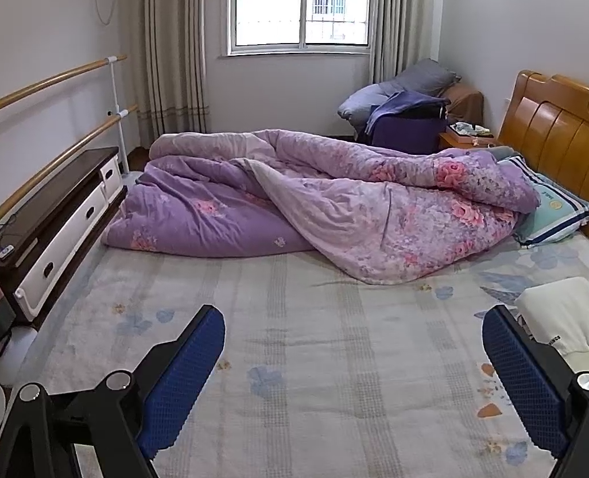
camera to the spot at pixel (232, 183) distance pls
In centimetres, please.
roughly 143.2 centimetres
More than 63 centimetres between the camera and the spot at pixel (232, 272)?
yes
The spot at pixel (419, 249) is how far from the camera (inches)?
roughly 42.3 inches
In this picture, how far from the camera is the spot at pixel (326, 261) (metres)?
roughly 1.180 metres
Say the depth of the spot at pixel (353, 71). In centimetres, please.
roughly 316.0 centimetres
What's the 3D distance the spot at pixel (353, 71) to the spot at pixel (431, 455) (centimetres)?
roughly 333.6 centimetres
